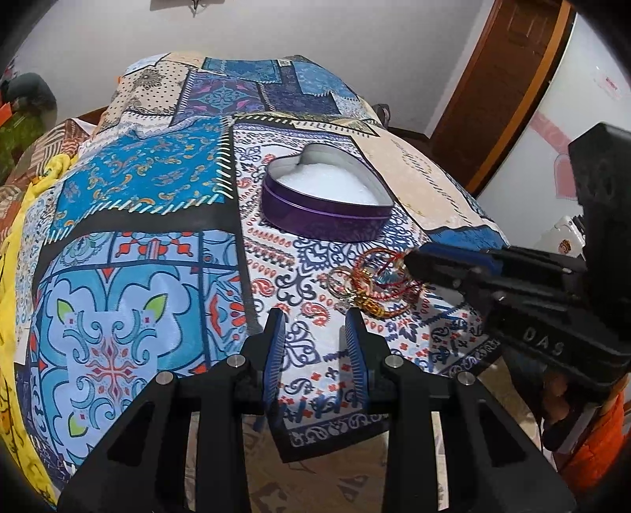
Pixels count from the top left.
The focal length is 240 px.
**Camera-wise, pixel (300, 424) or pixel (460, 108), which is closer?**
Pixel (300, 424)

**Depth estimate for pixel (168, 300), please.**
0.122m

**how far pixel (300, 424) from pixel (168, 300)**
0.099m

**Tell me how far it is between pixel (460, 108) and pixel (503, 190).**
1.129m

